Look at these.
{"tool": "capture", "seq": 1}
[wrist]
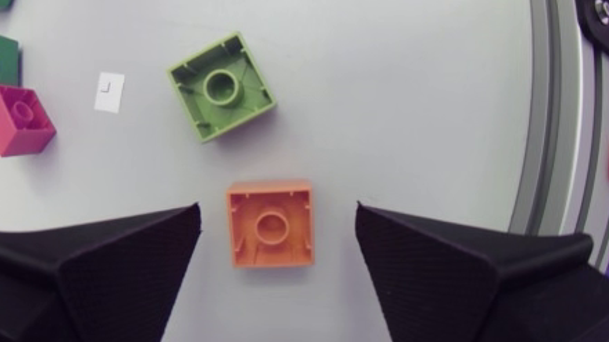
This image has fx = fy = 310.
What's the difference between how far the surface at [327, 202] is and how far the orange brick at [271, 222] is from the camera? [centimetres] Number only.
2.0
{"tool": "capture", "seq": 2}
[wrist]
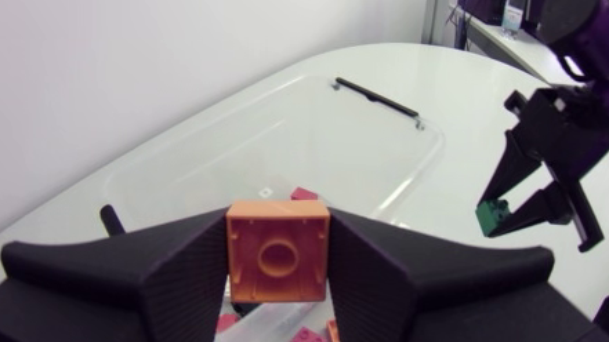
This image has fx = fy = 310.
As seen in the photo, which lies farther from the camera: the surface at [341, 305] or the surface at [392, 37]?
surface at [392, 37]
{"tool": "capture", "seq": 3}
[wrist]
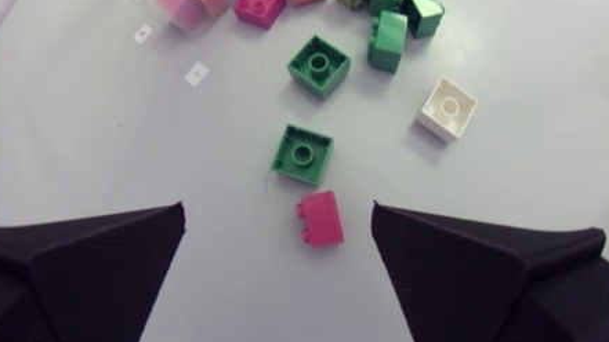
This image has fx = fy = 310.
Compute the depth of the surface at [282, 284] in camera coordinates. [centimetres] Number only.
20.9
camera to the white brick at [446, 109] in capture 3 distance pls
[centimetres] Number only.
19.1
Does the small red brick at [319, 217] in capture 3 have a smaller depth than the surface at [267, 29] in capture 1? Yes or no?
no
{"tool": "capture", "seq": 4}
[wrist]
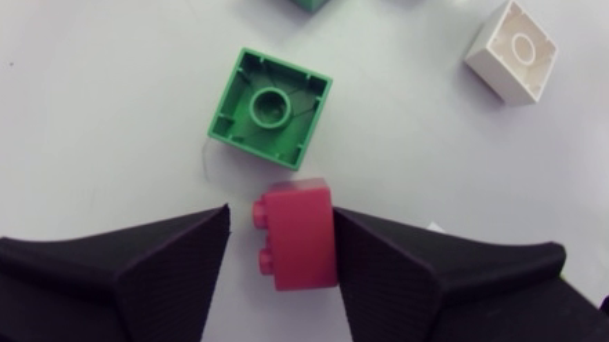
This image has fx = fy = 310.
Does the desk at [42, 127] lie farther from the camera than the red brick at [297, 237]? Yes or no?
yes
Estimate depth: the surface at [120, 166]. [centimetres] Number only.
12.1
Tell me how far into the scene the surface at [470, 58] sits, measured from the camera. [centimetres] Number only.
10.9
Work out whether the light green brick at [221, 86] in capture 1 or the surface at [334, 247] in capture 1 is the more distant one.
surface at [334, 247] in capture 1
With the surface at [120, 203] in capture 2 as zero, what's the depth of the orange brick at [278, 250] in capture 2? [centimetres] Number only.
-14.5
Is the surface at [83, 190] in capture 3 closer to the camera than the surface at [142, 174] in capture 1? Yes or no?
no
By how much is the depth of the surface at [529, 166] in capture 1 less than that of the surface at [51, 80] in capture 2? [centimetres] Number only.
22.6
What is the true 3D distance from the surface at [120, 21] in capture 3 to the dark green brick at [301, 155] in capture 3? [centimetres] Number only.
24.0
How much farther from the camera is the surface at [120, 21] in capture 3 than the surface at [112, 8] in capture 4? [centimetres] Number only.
14.1
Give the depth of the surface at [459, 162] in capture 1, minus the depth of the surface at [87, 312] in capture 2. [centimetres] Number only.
10.4
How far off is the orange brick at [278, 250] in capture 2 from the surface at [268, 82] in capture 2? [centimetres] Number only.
65.8
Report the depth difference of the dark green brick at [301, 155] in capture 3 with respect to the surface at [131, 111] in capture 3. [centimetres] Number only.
-3.2
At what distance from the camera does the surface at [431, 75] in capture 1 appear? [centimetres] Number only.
13.4
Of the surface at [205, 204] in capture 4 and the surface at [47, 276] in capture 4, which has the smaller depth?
surface at [47, 276] in capture 4
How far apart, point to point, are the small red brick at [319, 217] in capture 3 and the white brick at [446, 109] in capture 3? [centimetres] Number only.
10.9
